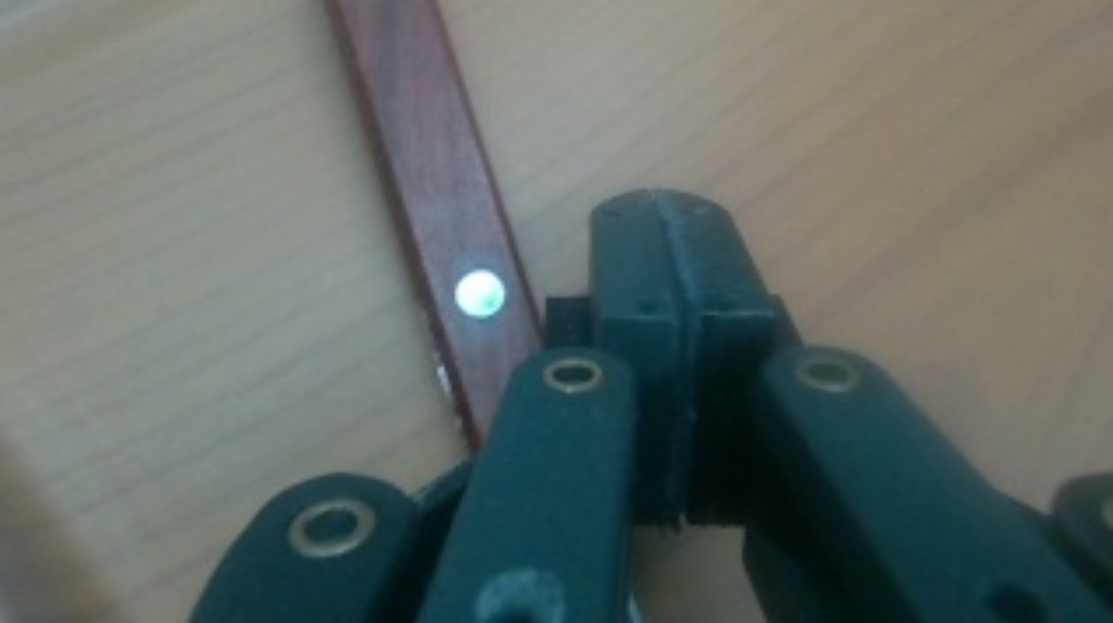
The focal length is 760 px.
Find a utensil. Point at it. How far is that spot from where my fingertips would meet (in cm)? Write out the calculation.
Where the fingertips would meet: at (642, 258), depth ≈ 11.2 cm
Utensil: at (428, 155), depth ≈ 9.7 cm
Forward = object depth - fingertip depth = 9.7 - 11.2 = -1.5 cm
Right of the fingertips ≈ -2.8 cm
Down from the fingertips ≈ -1.3 cm
Total distance = √(forward² + right² + down²) = √((-1.5)² + (-2.8)² + (-1.3)²) = 3.4 cm
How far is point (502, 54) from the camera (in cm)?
13.0
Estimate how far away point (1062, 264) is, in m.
0.139
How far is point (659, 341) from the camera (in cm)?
8.0
